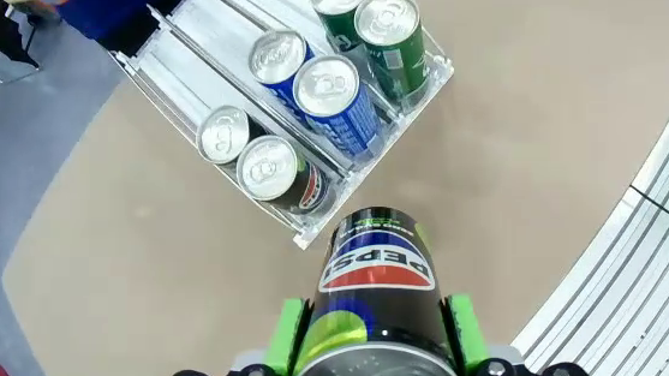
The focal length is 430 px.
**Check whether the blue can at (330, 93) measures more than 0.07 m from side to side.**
No.

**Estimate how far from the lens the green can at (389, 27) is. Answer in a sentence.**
From the viewpoint of this photo, the green can at (389, 27) is 0.320 m away.

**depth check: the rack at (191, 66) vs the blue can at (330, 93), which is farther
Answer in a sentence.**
Seen from the camera, of the rack at (191, 66) and the blue can at (330, 93) the further one is the rack.

